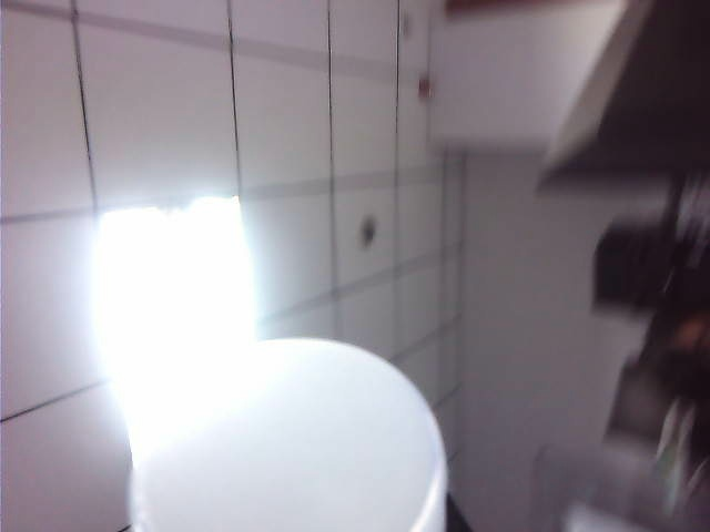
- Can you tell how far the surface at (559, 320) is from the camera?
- 331.7 cm from the camera.
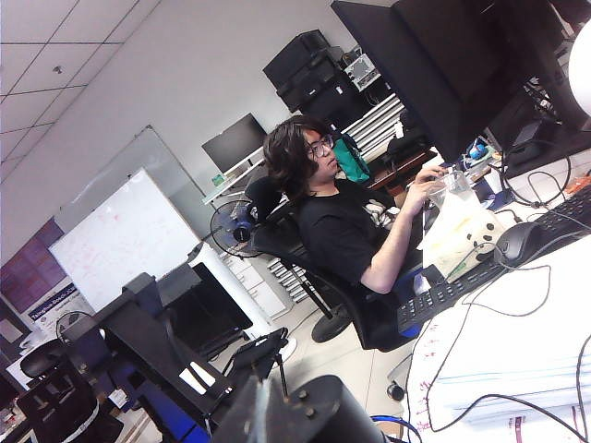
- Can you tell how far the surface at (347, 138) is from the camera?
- 259.8 cm from the camera.
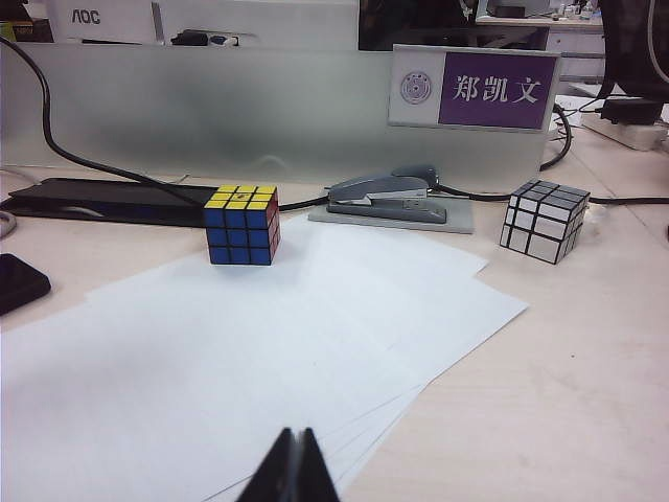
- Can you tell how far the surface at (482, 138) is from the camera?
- 57.6 cm from the camera.
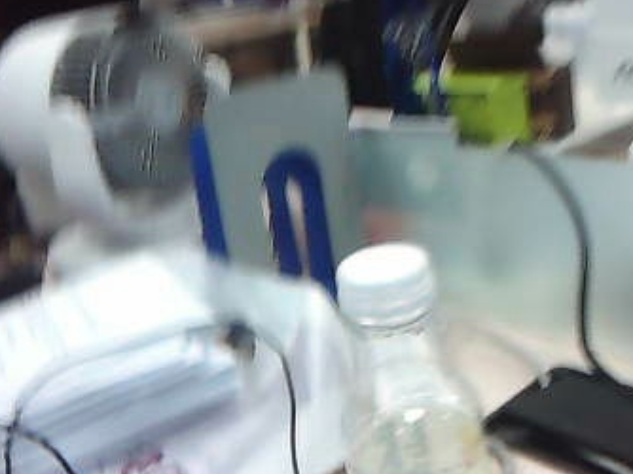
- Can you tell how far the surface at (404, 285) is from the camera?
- 34.6 cm from the camera.
